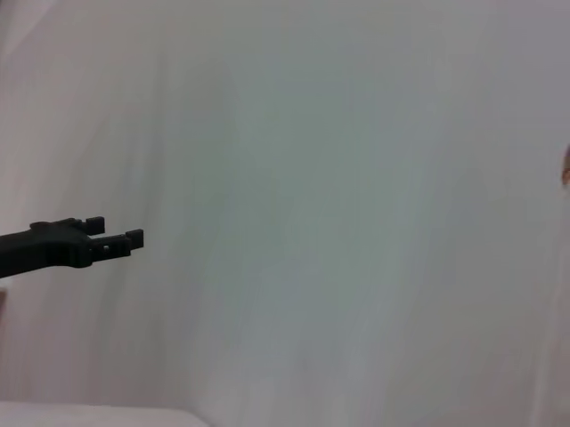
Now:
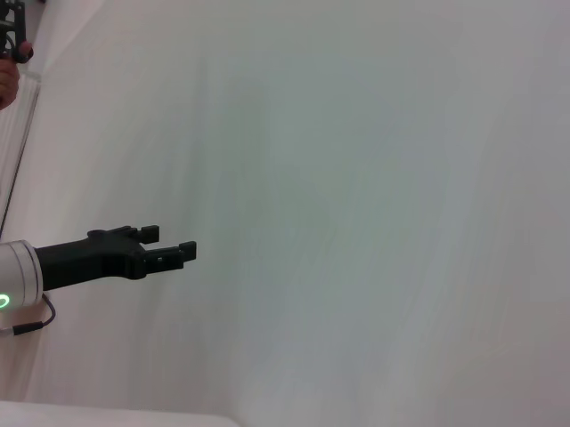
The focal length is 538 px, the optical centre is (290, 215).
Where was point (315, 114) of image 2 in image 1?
[269, 106]
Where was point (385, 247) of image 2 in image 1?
[335, 235]
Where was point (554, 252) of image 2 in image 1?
[490, 235]
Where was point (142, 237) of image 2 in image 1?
[87, 227]
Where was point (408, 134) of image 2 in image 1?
[356, 125]
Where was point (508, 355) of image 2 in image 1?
[449, 334]
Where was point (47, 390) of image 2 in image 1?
[5, 389]
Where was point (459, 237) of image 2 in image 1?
[404, 224]
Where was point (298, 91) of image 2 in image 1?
[252, 83]
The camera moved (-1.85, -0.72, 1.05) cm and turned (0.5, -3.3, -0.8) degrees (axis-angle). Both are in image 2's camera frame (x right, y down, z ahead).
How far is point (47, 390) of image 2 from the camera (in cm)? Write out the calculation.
In image 1: (5, 389)
Lens distortion: small
Without the rotation = (5, 389) rotated by (-0.5, 3.3, 0.8) degrees = (40, 386)
Disparity in x = 40 - 47 = -7 px, too small to triangulate
Estimated depth ≈ 120.2 cm
